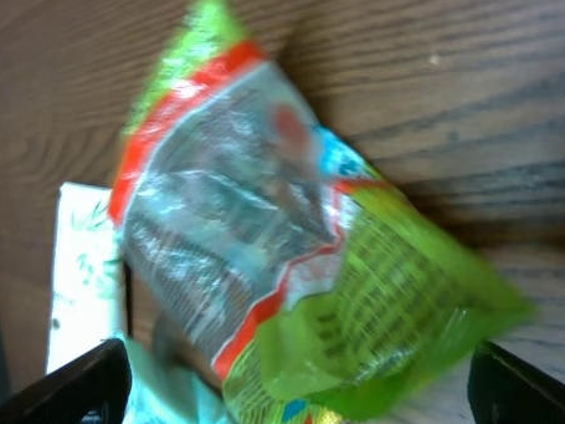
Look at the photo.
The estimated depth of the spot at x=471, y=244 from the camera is 5 in.
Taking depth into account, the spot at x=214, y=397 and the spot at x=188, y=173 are 5 in apart.
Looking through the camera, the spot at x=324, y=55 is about 6 in away.
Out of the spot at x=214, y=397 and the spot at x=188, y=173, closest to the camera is the spot at x=188, y=173.
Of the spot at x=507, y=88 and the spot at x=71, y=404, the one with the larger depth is the spot at x=507, y=88.
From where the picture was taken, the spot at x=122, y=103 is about 9 in away.
